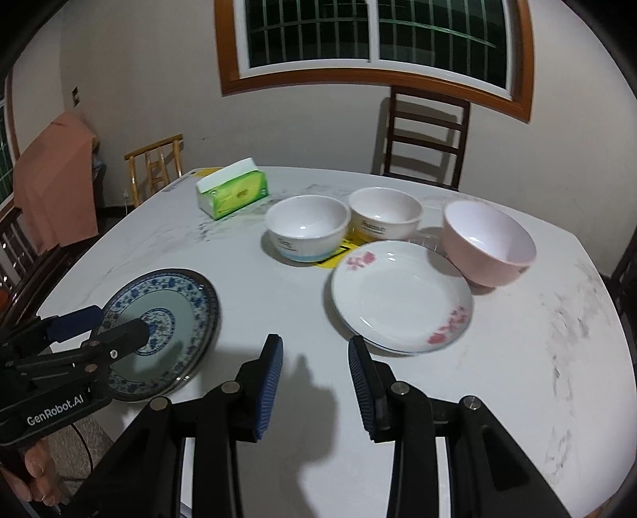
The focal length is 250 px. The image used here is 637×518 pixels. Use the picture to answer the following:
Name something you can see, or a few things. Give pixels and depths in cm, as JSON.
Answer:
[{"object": "pink bowl", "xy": [490, 247], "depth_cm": 31.6}]

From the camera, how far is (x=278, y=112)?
39.25 inches

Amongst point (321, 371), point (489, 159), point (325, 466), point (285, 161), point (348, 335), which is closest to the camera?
point (325, 466)

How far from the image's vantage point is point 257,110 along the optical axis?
1.006 meters

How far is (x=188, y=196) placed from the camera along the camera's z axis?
560mm

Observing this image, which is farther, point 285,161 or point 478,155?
point 285,161

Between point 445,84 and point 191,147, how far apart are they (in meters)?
1.421

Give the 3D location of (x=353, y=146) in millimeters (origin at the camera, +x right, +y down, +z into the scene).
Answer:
(187, -614, 1035)

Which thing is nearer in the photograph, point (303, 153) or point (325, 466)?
point (325, 466)

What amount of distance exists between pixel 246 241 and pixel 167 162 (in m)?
1.396

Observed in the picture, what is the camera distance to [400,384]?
77 millimetres

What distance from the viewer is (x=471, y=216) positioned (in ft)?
1.026

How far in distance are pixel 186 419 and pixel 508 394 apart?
11.51 inches

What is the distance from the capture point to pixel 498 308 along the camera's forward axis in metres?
0.265

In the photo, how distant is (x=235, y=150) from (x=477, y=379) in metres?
1.415

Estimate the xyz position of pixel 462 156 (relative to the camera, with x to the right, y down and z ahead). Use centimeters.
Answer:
(61.8, -49.7, 79.3)

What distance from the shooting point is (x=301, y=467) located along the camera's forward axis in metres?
0.161

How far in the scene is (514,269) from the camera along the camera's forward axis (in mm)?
213
